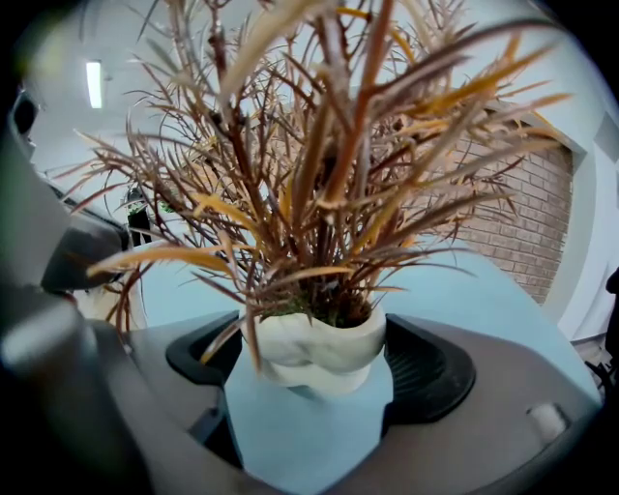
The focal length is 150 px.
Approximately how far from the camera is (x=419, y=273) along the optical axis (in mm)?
209
